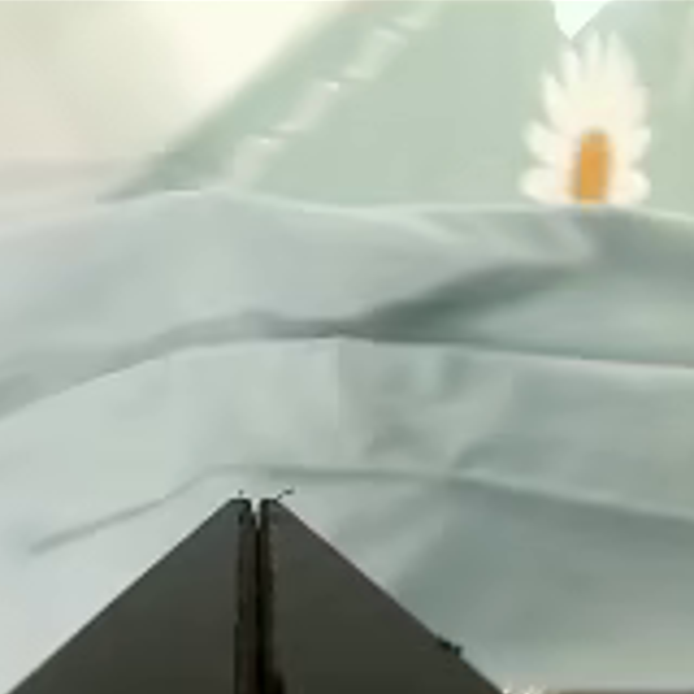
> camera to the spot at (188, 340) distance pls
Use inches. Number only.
12.5
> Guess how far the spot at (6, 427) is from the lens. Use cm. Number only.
27.8
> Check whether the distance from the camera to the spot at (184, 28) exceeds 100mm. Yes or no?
yes
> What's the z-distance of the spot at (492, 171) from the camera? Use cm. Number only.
43.0
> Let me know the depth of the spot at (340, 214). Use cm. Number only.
35.8
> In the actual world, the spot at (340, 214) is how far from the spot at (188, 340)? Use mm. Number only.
76
